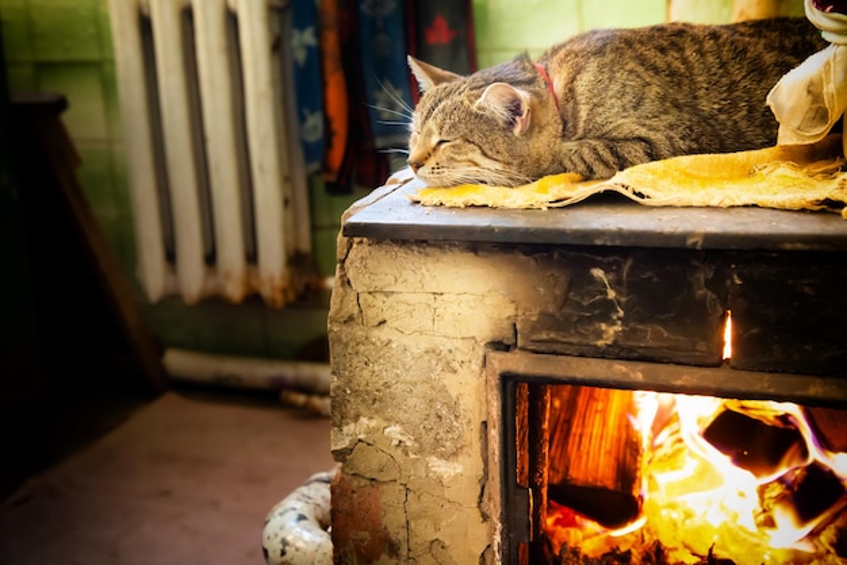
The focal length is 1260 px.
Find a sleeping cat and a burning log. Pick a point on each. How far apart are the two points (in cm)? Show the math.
Sleeping cat: at (606, 103), depth ~ 106.0 cm
Burning log: at (594, 453), depth ~ 112.4 cm
Gap in the image plane ~ 30.3 cm
Depth gap = 112.4 - 106.0 = 6.4 cm
Distance = sqrt(gap in the image plane**2 + depth gap**2) = sqrt(30.3**2 + 6.4**2) = 31.0 cm
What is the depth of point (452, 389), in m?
1.015
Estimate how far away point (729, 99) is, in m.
1.065
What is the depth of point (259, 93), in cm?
147.1
